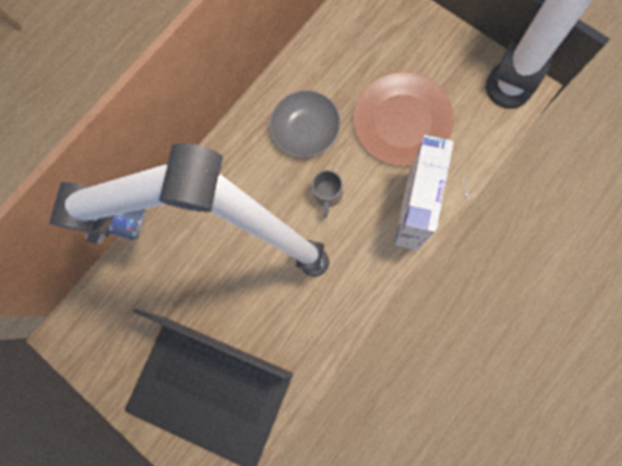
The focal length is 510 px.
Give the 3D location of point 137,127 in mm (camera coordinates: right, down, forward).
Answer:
(-428, -264, 1263)

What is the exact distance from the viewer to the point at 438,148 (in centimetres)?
98.4

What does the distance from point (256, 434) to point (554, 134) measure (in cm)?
163.1

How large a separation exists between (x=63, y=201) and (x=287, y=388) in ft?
2.309

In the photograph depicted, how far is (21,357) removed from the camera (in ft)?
3.923

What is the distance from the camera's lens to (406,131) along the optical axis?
1.280 m

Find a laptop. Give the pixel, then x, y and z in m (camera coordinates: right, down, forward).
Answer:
(209, 393), at (-0.232, 0.366, 1.211)

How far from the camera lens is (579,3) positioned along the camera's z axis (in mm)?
874

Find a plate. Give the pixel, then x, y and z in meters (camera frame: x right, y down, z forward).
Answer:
(401,116), at (0.231, -0.300, 1.288)

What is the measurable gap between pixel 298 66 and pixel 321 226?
0.437m

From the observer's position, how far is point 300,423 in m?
1.198

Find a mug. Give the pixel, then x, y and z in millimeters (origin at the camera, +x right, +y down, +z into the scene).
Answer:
(328, 189), at (43, -110, 1273)

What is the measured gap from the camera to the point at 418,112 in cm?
128.5

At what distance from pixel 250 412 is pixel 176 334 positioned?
0.248 m

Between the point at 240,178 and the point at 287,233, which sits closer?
the point at 287,233

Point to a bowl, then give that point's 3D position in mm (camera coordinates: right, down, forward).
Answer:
[304,123], at (-16, -282, 1305)

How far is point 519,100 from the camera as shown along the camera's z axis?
1.238m

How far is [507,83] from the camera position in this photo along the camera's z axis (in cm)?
118.5

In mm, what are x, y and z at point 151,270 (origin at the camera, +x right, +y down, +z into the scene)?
(-391, 90, 1280)
